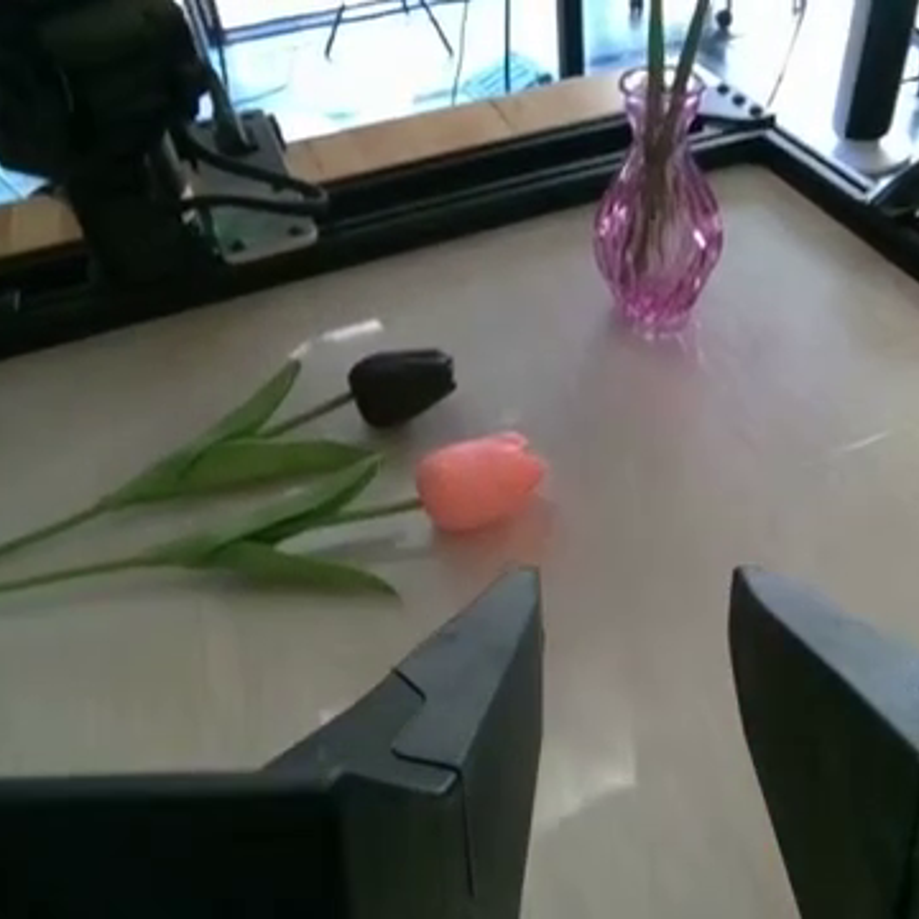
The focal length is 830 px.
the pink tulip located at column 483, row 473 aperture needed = 0.032m
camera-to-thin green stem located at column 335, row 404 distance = 0.359m
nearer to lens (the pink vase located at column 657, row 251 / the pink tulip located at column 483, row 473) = the pink tulip
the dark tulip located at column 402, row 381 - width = 0.029m
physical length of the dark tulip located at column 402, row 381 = 0.043m
